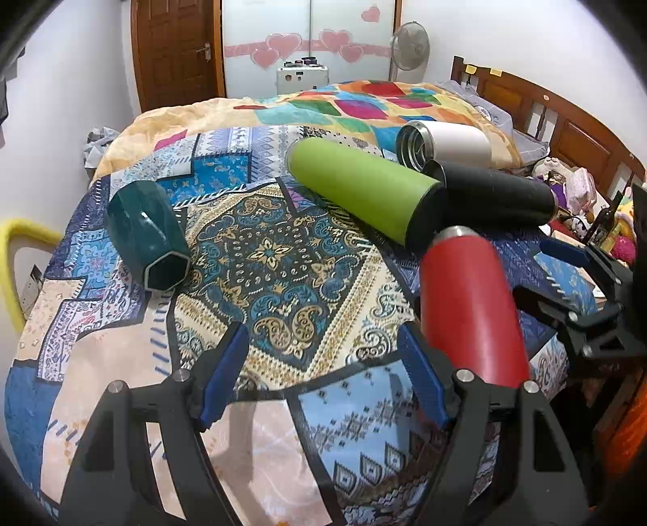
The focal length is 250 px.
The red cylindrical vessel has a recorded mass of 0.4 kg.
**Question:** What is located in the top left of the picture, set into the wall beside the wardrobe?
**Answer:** A brown wooden door

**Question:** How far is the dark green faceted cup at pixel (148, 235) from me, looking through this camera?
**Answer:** Maybe 15 cm.

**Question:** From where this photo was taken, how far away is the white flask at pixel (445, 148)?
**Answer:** Somewhere near 26 cm.

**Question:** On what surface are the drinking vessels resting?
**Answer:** They are resting on a bed covered with a patchwork-patterned cloth.

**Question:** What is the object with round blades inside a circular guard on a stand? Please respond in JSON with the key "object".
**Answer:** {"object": "electric fan"}

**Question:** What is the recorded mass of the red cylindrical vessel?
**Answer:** 0.4 kg

